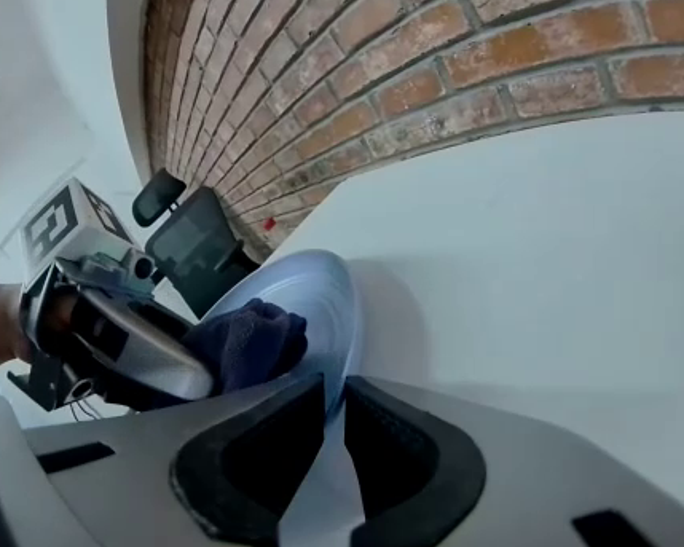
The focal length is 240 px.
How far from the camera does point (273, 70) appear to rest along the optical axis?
14.45 inches

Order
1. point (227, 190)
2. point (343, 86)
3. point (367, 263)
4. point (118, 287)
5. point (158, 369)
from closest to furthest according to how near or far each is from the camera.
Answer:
point (158, 369)
point (118, 287)
point (367, 263)
point (343, 86)
point (227, 190)

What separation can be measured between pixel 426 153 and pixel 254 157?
51.2 centimetres

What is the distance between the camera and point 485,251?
17.1 cm

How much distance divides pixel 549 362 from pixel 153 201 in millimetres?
1447

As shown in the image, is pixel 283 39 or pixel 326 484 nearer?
pixel 326 484

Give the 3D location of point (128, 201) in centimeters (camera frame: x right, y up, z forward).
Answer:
(-211.1, 68.6, 183.7)

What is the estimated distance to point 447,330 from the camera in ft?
0.49

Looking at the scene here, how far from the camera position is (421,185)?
291mm

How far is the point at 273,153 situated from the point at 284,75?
23.1 cm

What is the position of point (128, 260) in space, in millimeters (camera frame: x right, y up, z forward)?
(-166, 8, 150)

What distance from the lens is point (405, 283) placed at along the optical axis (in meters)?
0.20

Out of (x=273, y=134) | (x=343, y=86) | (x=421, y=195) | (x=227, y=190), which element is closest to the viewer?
(x=421, y=195)

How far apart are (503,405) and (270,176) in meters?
0.73

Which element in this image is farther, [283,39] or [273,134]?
[273,134]

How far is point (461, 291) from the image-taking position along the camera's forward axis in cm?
16.3

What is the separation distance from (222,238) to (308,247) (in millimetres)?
883

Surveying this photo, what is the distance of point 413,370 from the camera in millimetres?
147

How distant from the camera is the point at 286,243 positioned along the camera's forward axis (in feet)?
1.36

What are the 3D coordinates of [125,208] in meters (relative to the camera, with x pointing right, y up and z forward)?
(-2.146, 0.623, 1.836)

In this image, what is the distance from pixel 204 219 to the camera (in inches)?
40.93

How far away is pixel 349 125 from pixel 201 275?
3.436 ft

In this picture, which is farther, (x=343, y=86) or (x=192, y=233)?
(x=192, y=233)
